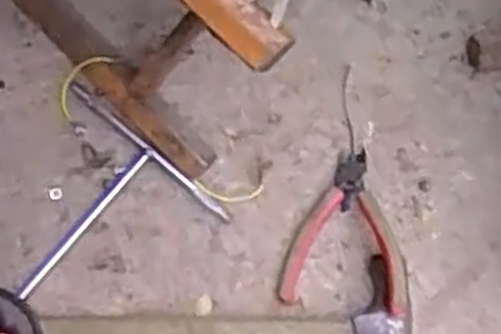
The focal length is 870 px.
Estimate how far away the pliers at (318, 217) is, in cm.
72.0
